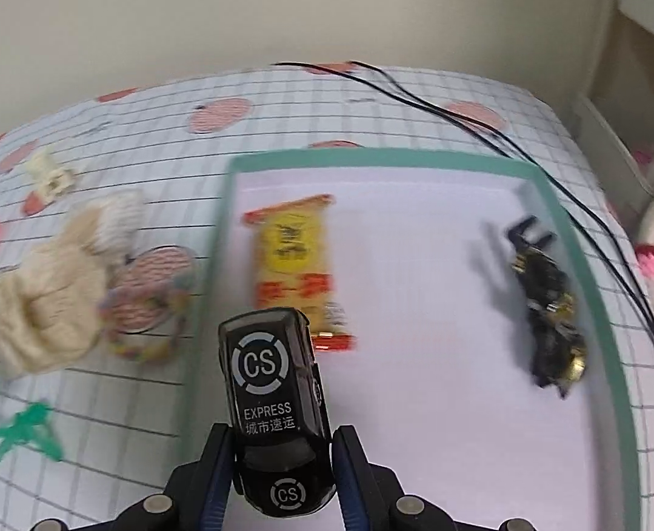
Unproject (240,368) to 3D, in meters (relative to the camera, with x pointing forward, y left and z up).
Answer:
(0.107, 0.026, -0.031)

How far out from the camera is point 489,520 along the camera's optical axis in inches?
5.42

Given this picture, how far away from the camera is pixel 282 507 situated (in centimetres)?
9.7

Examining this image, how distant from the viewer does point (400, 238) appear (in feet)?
0.790

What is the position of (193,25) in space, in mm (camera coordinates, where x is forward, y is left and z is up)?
(413, 164, 342)

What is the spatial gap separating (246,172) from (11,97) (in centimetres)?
58.0

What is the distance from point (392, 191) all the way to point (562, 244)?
0.128 metres

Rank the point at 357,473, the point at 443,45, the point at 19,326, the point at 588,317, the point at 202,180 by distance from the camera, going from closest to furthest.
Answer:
the point at 357,473, the point at 19,326, the point at 588,317, the point at 202,180, the point at 443,45

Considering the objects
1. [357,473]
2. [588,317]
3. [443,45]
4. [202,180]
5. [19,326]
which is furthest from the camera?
[443,45]

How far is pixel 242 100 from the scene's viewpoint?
0.373 m

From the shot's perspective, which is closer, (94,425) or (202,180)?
(94,425)

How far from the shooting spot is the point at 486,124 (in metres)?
0.322

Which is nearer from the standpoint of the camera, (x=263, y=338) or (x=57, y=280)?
(x=263, y=338)

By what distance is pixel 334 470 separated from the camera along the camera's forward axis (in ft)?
0.333

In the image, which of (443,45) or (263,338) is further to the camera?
(443,45)

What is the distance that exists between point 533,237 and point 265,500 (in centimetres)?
24.5

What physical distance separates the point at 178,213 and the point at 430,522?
0.865ft

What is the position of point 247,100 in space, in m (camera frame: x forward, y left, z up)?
(0.373, 0.080, 0.184)

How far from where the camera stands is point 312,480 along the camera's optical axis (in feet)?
0.327

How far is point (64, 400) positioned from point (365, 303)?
196 mm

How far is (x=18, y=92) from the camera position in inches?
17.21

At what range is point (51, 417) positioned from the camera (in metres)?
0.170

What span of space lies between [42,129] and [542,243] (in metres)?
0.629
